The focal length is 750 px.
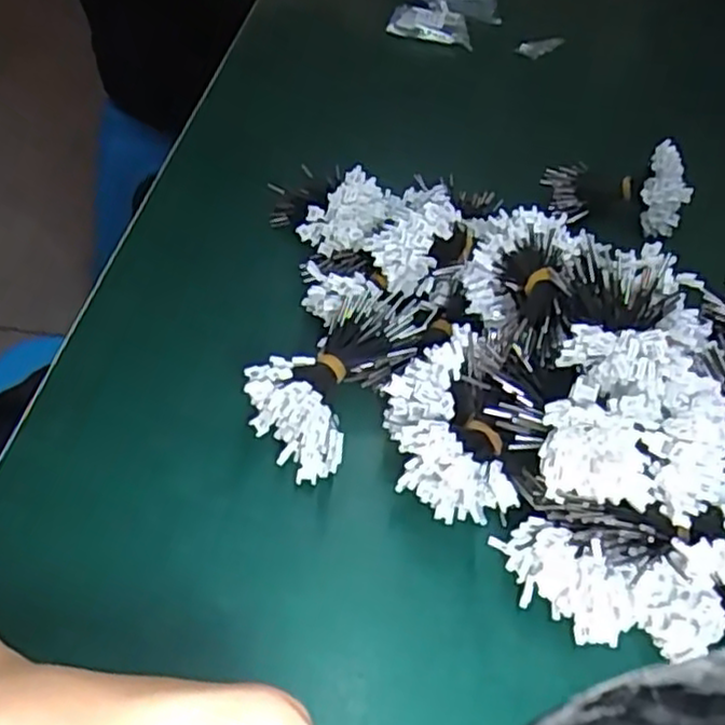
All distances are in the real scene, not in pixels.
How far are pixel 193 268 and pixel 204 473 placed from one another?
162mm

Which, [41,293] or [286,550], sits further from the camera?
[41,293]

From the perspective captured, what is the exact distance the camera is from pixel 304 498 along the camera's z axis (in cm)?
33.0

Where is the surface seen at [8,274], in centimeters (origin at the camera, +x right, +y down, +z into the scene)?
(-79.7, -19.7, 165.7)

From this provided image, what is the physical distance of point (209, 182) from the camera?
20.66 inches

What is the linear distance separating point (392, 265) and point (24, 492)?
0.21 m

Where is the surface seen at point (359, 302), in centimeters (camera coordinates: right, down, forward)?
(-0.2, -3.1, 38.2)

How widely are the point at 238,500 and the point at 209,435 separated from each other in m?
0.04

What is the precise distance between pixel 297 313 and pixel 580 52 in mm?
535

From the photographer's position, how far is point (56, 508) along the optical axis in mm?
320

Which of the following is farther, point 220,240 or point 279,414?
point 220,240

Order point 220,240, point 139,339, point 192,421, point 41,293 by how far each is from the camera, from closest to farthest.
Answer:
point 192,421 → point 139,339 → point 220,240 → point 41,293

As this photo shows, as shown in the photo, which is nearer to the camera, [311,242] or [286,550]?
[286,550]

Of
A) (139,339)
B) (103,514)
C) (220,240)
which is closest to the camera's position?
(103,514)

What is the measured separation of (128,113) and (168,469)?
3.030 ft

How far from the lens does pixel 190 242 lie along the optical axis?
468mm

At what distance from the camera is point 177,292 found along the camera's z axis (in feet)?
1.43

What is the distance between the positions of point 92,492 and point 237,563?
0.07m

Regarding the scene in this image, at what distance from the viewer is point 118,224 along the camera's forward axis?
1.33 meters

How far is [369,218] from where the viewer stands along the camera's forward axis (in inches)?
16.78

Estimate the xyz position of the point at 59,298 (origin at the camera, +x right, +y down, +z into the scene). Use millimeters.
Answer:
(-656, -139, 1603)

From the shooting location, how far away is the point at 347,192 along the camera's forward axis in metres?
0.43

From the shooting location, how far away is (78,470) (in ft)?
1.09
